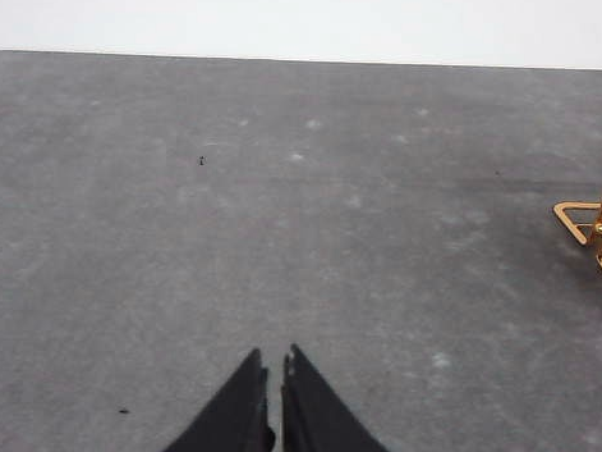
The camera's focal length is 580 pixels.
> please estimate depth for the point at (385, 374)
Give it in cm.
~28.0 cm
> Which has the lower depth value, the point at (182, 159) or the point at (569, 291)?
the point at (569, 291)
> Where along the depth axis is the point at (175, 163), counting from the camera in cm?
~46.0 cm
> Work out how far the point at (175, 5) is from the camera's viewpoint. Give it in cm.
~66.5 cm
> How far away from the viewer does the point at (21, 8) sit in cm?
~66.1 cm
> What's the spatial distance between the point at (385, 374) and the point at (104, 149) in cm?
~31.2 cm
> distance camera the point at (104, 149)
Give it in cm.
~47.5 cm
